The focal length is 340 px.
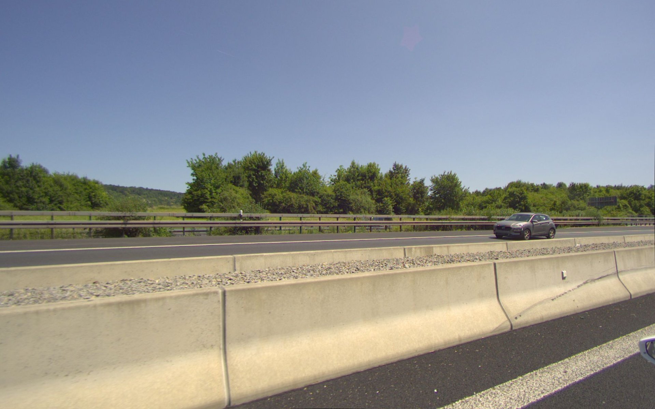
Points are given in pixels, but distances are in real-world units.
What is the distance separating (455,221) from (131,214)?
74.2 feet

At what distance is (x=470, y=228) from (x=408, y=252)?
810 inches

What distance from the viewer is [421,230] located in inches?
890

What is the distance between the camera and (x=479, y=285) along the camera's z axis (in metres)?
4.26

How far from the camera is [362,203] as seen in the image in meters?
47.2

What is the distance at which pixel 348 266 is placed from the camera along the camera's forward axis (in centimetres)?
517

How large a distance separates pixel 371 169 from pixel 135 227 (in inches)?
1599

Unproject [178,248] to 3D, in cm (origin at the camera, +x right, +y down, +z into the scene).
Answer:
(-520, 138, 1152)

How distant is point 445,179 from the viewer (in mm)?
56288

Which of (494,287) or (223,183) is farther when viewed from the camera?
(223,183)

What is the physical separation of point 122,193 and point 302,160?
32.2 m

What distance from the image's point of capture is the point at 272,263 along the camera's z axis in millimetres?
5507

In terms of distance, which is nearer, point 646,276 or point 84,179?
point 646,276

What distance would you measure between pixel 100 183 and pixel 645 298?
90595 millimetres

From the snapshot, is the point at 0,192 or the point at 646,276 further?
the point at 0,192

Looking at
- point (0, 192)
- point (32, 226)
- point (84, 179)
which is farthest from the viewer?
point (84, 179)

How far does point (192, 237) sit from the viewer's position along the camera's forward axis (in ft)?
48.3

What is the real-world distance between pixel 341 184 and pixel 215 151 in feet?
56.5

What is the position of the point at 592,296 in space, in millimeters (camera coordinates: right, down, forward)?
(4192, 1379, 5375)

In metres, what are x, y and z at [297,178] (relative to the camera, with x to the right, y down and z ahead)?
(-4.55, -3.80, 46.64)

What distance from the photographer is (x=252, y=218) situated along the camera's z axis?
18921mm

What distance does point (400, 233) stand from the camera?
64.7 ft

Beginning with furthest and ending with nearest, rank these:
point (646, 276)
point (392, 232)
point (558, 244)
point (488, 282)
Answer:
1. point (392, 232)
2. point (558, 244)
3. point (646, 276)
4. point (488, 282)
